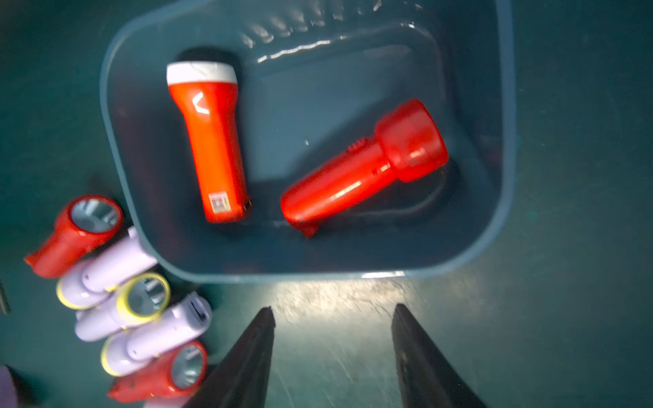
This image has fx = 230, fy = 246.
[request] Determine the left-right offset of the all-red flashlight at pixel (364,173) from the fingertips. Report lengths in cm.
[reply] right by 2.6
[request] Determine the left-right offset of the shallow blue-grey plastic tub at pixel (120,159) from the fingertips. Report lengths in cm.
[reply] left by 14.3
[request] What's the depth to the shallow blue-grey plastic tub at pixel (120,159) (cm)? Just the number.
[reply] 15.9
[request] How far should the fingers shift up or down, in the wrist frame, to be in line with the all-red flashlight at pixel (364,173) (cm)?
[reply] up by 3.1
[request] How far is the shallow blue-grey plastic tub at pixel (120,159) from the tool's pointing line, up or down, in the wrist camera image (cm)?
[reply] up by 3.9
[request] If I'm looking through this camera, how far away is the all-red flashlight at pixel (364,173) (cm)? Just the number.
[reply] 15.9
